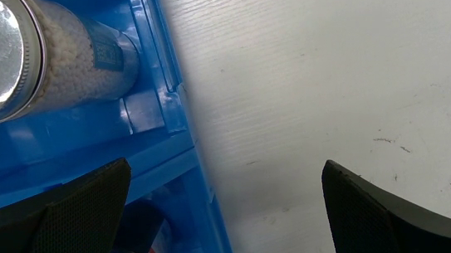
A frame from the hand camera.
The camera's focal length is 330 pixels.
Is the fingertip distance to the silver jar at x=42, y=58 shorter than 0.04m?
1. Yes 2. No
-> 2
